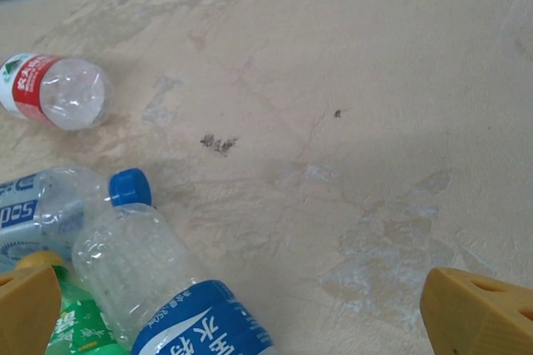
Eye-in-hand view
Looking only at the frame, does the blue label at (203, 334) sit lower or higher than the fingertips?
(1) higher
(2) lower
2
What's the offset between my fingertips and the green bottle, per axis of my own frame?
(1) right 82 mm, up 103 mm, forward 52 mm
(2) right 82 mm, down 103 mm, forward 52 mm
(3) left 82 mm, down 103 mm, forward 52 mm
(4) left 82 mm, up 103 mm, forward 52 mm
3
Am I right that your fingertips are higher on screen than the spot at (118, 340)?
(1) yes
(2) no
1
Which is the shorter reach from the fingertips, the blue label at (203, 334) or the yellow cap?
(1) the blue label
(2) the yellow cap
1
